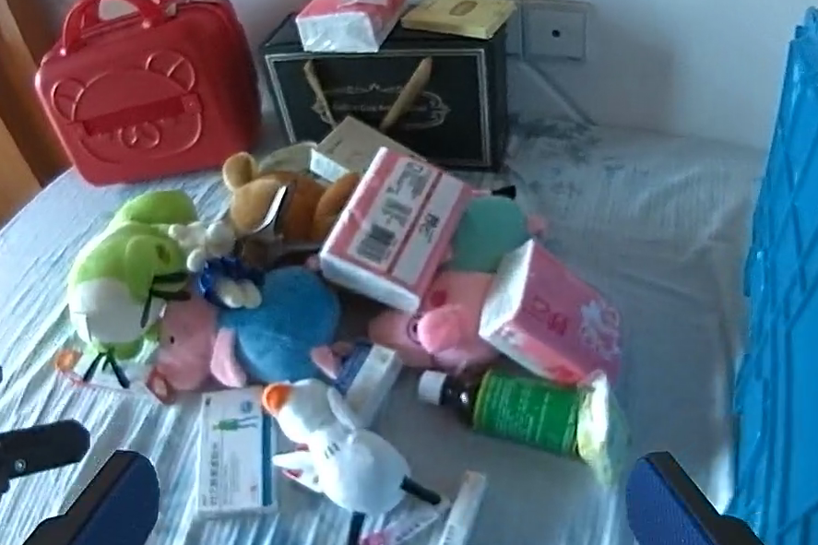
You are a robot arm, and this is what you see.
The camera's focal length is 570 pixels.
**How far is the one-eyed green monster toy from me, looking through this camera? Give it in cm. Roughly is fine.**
The distance between the lens and the one-eyed green monster toy is 47 cm.

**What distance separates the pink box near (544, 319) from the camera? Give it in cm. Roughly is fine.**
The range from the camera to the pink box near (544, 319) is 42 cm.

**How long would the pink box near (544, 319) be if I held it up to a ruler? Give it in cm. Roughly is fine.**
The true length of the pink box near (544, 319), not its pixel size, is 13 cm.

